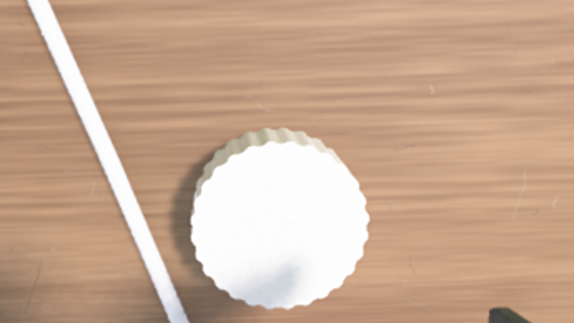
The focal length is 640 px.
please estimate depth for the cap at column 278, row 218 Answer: 18.3 centimetres.
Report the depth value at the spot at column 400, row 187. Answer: 20.6 centimetres.
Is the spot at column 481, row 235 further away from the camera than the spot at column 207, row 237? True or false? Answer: True.
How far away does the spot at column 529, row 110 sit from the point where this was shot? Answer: 20.4 centimetres.
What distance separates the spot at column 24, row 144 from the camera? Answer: 19.0 centimetres.
